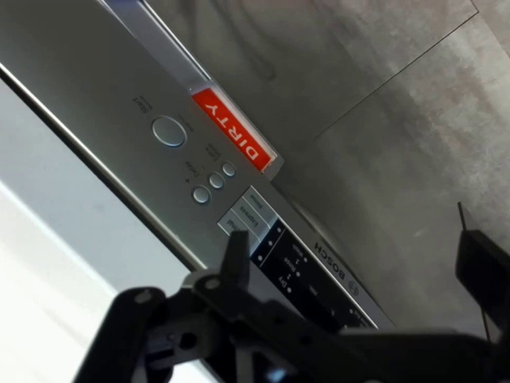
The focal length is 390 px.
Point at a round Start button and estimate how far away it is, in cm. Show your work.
Pixel: (169, 131)
Opposite edges: (154, 120), (183, 143)
Apparent span = √((183 - 154)² + (143 - 120)²) = 37 px
Physical span ≈ 2.2 cm
Depth = focal length × physical span / apparent span = 390 × 2.2 / 37 = 23.2 cm
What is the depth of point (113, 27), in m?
0.250
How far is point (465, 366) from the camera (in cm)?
8.5
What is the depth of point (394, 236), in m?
1.055
